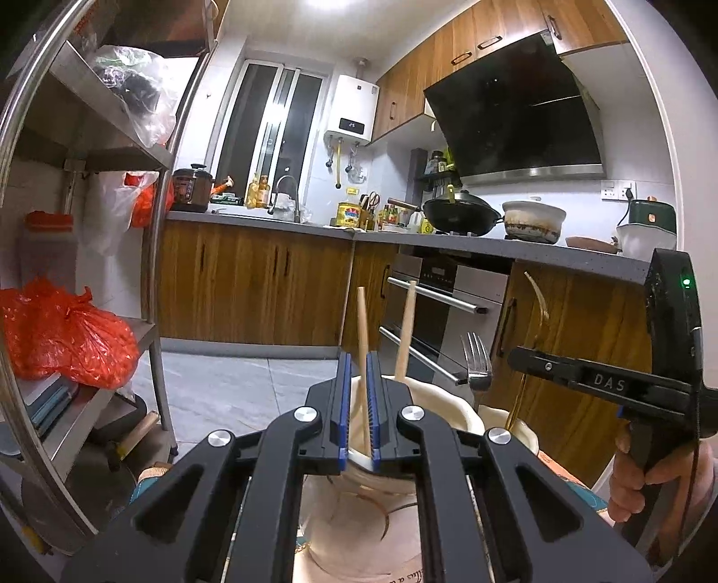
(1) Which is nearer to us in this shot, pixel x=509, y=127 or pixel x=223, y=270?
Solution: Pixel x=509, y=127.
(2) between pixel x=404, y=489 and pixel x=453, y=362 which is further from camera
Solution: Pixel x=453, y=362.
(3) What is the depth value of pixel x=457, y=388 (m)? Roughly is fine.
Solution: 0.74 m.
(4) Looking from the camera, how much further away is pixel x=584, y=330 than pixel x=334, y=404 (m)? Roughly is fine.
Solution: 0.32 m.
